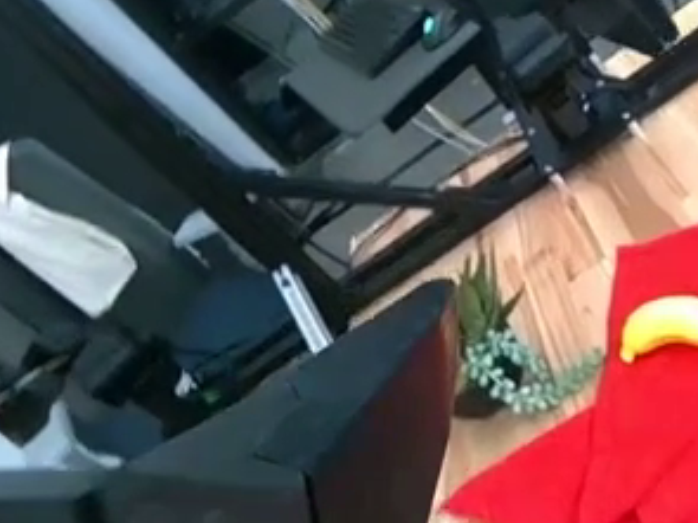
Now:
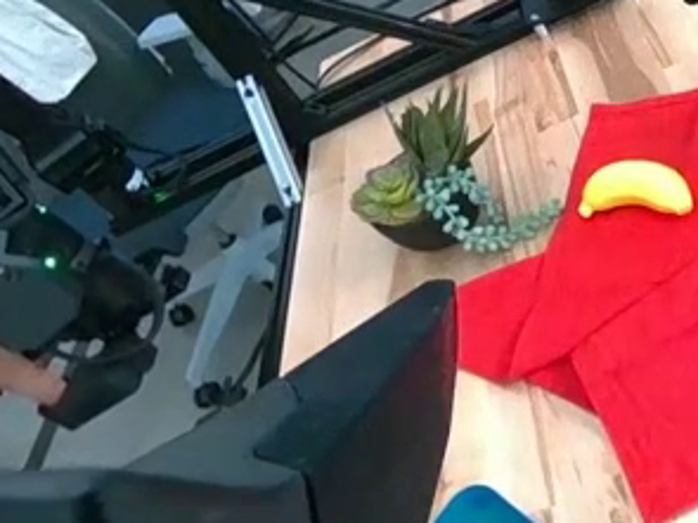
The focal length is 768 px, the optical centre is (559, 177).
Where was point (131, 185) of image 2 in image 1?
[180, 390]
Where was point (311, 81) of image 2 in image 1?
[342, 261]
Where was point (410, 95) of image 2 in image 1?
[440, 262]
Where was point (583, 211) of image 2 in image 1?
[625, 357]
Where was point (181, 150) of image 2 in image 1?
[226, 347]
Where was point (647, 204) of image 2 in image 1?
[686, 341]
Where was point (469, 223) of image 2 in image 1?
[515, 385]
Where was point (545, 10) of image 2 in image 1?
[557, 161]
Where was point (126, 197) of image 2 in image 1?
[177, 403]
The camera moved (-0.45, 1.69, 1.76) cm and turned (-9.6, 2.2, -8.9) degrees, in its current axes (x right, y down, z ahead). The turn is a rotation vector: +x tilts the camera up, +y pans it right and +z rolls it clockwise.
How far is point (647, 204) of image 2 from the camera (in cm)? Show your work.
In image 1: (686, 341)
Lens distortion: small
With the camera's turn undone = (686, 341) rotated by (9.6, -2.2, 8.9) degrees = (637, 225)
Shift in y = 225 - 204 = 21 px
Pixels from centre = 225 - 177 = 48 px
Depth = (focal length * move down - pixels from centre * move ahead) / shift = (768 * 1.69 - 48 * 1.76) / 21 = (1297.92 - 84.48) / 21 = 1213.44 / 21 = 57.8 cm
